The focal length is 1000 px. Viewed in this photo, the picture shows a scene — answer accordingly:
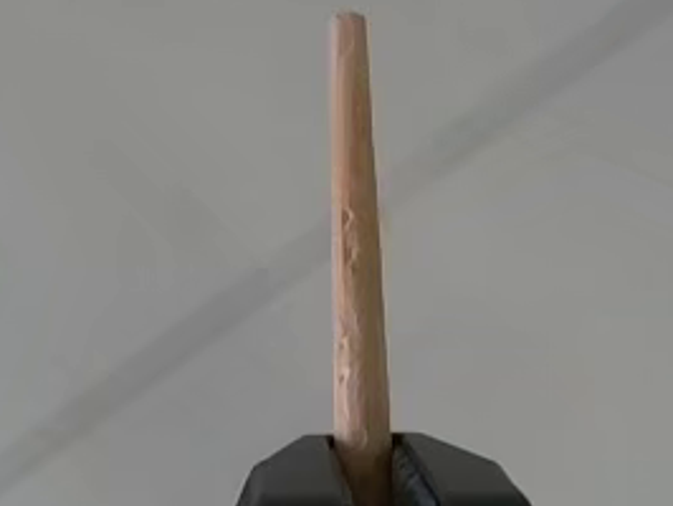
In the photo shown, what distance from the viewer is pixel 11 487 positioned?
16.3 cm

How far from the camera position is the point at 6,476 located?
164 millimetres

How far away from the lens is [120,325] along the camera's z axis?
17.9 cm

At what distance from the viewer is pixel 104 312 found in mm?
181

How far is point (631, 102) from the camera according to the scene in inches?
7.67

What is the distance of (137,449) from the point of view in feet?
0.54

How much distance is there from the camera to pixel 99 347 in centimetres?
17.7

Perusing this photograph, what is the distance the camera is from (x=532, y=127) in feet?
0.64

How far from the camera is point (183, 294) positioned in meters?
0.18
